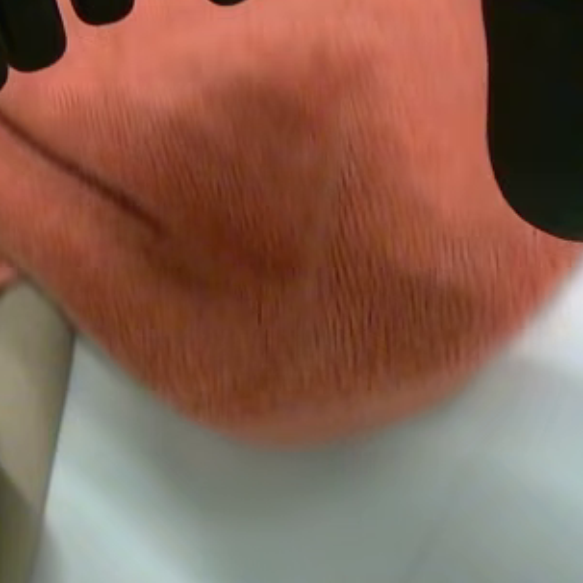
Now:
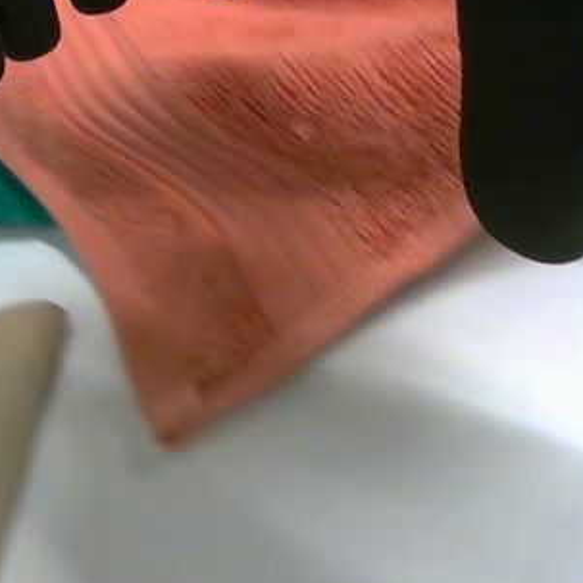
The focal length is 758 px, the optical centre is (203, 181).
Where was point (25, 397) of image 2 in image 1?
[60, 321]
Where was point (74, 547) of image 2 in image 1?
[113, 446]
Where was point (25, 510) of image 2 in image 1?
[70, 417]
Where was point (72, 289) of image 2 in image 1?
hidden
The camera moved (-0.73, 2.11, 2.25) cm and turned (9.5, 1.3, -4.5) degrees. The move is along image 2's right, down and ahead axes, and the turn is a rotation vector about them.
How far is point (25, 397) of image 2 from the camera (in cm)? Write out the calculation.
In image 1: (60, 321)
Lens distortion: small
Corrected for the turn = (60, 321) rotated by (-9.5, -1.3, 4.5) degrees = (19, 444)
Parallax in y = 444 - 397 = 47 px
Pixels from centre = 444 - 181 = 263 px
Depth = (focal length * move down - pixels from centre * move ahead) / parallax = (758 * 2.11 - 263 * 2.25) / 47 = (1599.38 - 591.75) / 47 = 1007.63 / 47 = 21.4 cm
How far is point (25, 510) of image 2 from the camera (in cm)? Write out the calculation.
In image 1: (70, 417)
Lens distortion: small
Corrected for the turn = (70, 417) rotated by (-9.5, -1.3, 4.5) degrees = (18, 552)
Parallax in y = 552 - 510 = 42 px
Pixels from centre = 552 - 181 = 371 px
Depth = (focal length * move down - pixels from centre * move ahead) / parallax = (758 * 2.11 - 371 * 2.25) / 42 = (1599.38 - 834.75) / 42 = 764.63 / 42 = 18.2 cm
